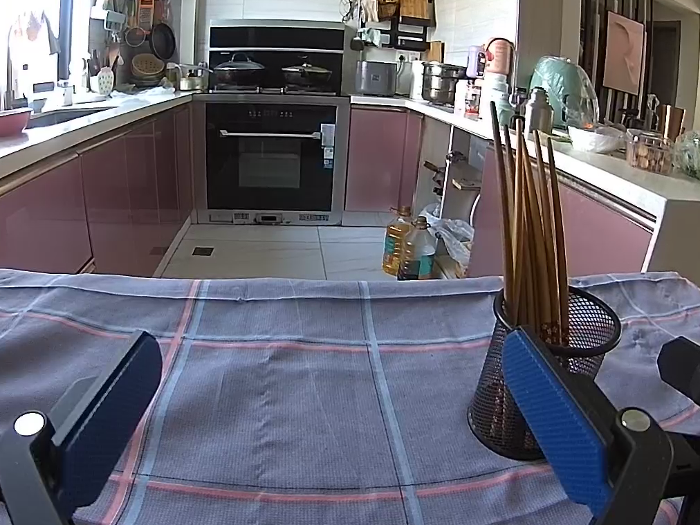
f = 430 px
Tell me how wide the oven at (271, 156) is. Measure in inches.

33.7 in

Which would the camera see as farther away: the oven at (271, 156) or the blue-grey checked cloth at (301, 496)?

the oven

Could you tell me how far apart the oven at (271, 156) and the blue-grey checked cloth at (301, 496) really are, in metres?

2.273 m

